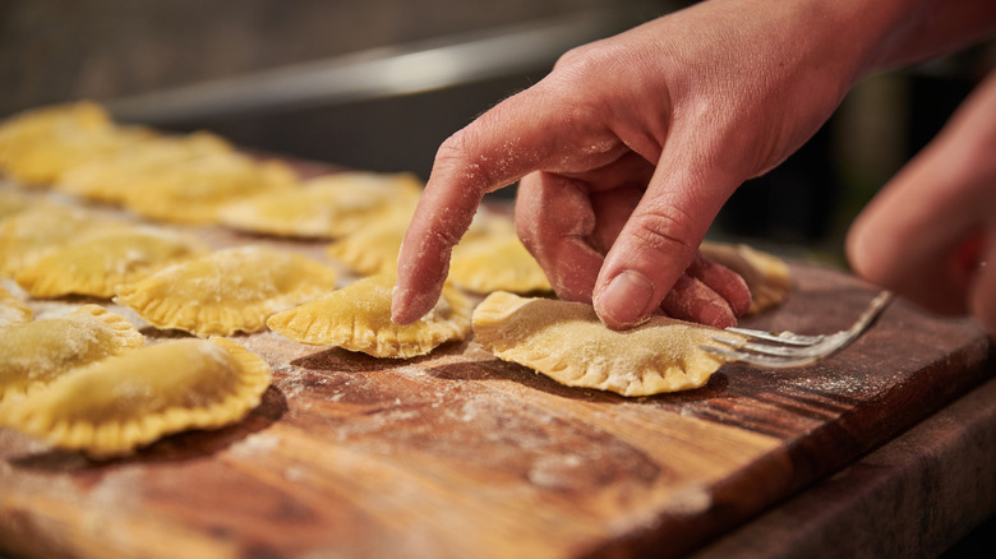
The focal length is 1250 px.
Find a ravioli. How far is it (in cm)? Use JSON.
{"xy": [595, 345], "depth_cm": 36.9}
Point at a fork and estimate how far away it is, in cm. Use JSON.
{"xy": [793, 342], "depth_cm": 36.2}
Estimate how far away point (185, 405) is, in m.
0.336
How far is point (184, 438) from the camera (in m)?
0.335
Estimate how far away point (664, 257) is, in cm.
36.1
